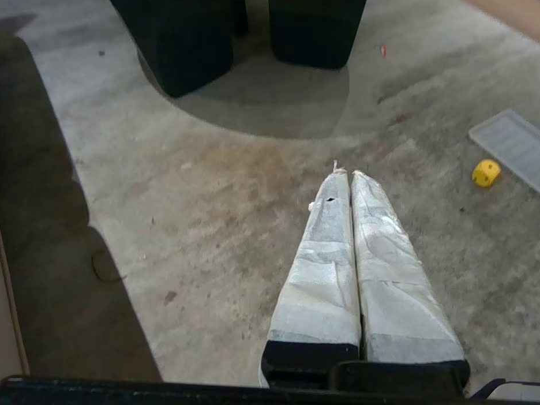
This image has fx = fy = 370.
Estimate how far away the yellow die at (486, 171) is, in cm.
89.3
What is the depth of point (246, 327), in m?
0.721
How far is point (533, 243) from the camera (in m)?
0.851
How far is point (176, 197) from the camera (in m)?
0.893
